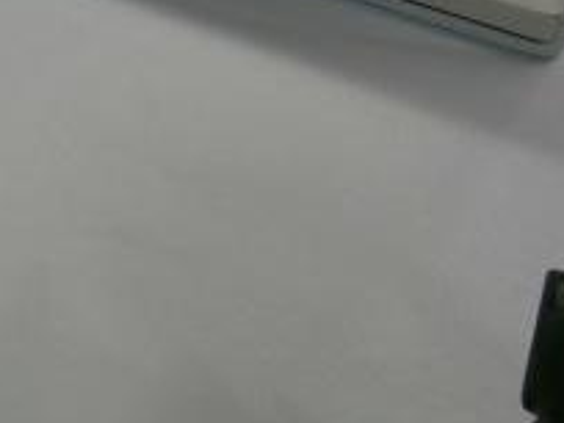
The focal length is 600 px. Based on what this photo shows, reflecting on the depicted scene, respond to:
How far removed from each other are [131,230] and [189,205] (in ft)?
0.060

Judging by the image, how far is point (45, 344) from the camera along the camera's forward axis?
0.140 m

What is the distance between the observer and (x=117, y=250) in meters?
0.160

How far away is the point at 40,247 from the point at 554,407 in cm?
12.7

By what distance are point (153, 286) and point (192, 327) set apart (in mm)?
16

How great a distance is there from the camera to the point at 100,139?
0.185 meters

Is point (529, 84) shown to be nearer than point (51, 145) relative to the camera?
No

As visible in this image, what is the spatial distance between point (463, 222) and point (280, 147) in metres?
0.056

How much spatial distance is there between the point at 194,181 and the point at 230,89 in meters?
0.041

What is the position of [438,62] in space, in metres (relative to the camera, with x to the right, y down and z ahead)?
(0.051, -0.050, 0.217)

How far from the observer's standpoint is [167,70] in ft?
0.682

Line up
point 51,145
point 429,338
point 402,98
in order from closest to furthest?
point 429,338
point 51,145
point 402,98

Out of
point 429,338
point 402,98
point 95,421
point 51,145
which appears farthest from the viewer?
point 402,98

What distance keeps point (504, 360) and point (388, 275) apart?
33 millimetres

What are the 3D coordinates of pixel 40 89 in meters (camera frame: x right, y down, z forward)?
(-0.083, -0.042, 0.198)

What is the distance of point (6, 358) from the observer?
0.136 m

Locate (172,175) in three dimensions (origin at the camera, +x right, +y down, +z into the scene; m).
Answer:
(-0.033, -0.011, 0.178)

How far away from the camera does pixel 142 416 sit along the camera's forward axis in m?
0.132

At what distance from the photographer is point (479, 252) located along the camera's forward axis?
169mm

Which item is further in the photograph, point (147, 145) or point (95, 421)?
point (147, 145)

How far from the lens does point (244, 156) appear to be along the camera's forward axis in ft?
0.608

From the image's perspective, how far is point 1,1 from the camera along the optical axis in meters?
0.229

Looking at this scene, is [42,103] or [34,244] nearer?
[34,244]
